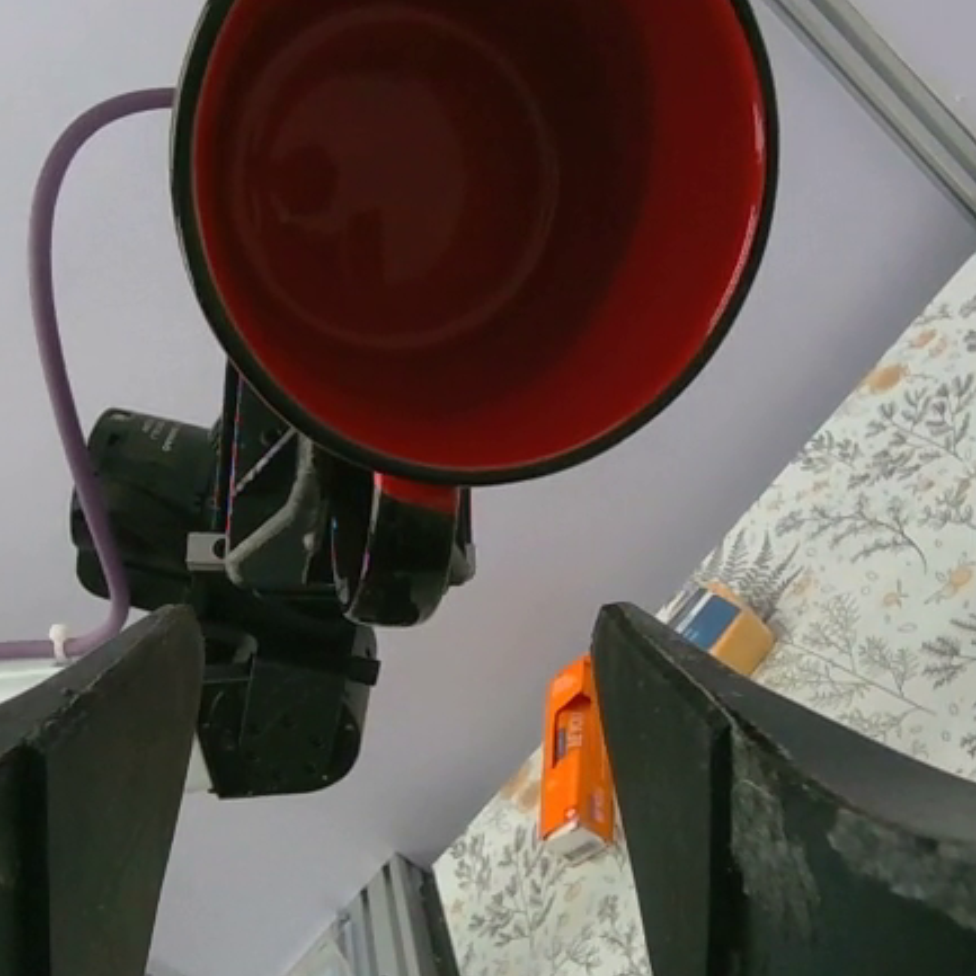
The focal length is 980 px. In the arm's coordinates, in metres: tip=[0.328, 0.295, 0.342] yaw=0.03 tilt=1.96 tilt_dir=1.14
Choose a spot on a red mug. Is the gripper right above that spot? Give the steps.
Red mug: pixel (474, 122)
Going straight down, the gripper lands: right of the picture
Error right in the picture ≈ 0.068 m, ignoring height (the point only appears left of the landing spot because of the viewpoint)
Error up in the picture ≈ 0.065 m
Picture right, in the arm's axes = (cos(yaw), sin(yaw)) = (cos(0.03), sin(0.03)) = (1.000, 0.030)
Picture up, in the arm's axes = (-sin(yaw), cos(yaw)) = (-0.030, 1.000)
Move = error right × picture right + error up × picture up = 0.068 × (1.000, 0.030) + 0.065 × (-0.030, 1.000) = (0.066, 0.067) m
Goal = tip + move = (0.328, 0.295) + (0.066, 0.067) = (0.394, 0.362) m
Length of the move = √(0.066² + 0.067²) = 0.094 m
Lined up (within 0.02 m)? 0.094 ≥ 0.02, so no
